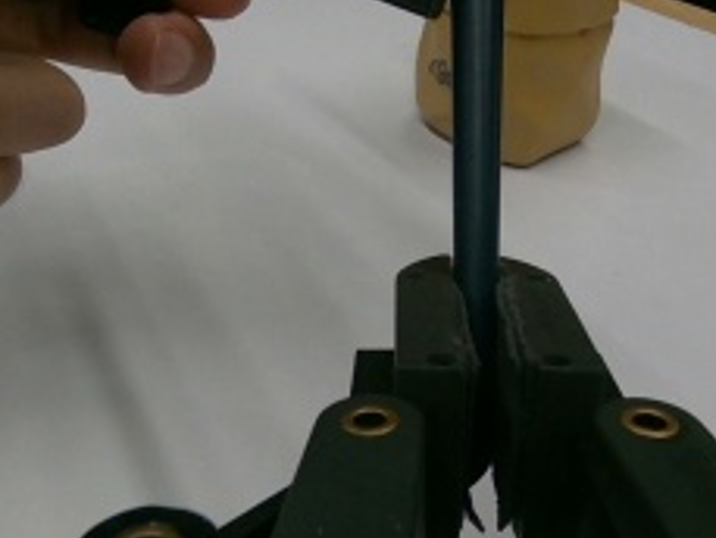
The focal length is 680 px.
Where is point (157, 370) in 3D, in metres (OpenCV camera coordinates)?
(-0.059, 0.030, 0.207)

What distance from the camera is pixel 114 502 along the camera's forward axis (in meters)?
0.172

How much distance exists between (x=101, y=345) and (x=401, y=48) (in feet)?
0.863

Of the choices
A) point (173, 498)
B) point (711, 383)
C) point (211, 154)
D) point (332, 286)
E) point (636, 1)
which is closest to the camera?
point (173, 498)

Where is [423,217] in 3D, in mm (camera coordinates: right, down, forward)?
(26, -20, 266)

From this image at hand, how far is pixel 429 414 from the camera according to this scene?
0.075 m

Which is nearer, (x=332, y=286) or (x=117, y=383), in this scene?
(x=117, y=383)

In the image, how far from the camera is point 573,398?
73mm

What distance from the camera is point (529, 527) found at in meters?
0.077

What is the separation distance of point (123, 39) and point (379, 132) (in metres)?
0.168

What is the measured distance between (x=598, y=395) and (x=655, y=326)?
0.157 m

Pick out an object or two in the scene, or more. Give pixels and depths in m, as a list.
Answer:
- thin brush [476,151]: 0.080 m
- small tan pouch-like cup [523,48]: 0.263 m

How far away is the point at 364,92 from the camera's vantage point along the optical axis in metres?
0.357

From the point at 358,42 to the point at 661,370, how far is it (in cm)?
28.4

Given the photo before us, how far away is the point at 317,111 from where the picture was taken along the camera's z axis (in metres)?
0.340

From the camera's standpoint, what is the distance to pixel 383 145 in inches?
12.26

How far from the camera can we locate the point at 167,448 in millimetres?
185

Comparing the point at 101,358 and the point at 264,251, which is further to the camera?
the point at 264,251
